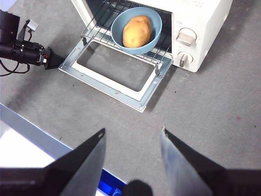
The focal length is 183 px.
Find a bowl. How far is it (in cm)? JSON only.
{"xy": [118, 37], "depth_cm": 45.9}
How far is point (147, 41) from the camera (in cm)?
43.3
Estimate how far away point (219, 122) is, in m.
0.44
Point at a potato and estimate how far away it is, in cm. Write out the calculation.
Pixel: (136, 30)
Opposite edges: (136, 16), (136, 47)
Apparent span = 47 - 16 = 31 px
True span ≈ 7.5 cm
Depth = focal length × true span / apparent span = 183 × 7.5 / 31 = 44.3 cm
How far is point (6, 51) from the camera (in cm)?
45.0
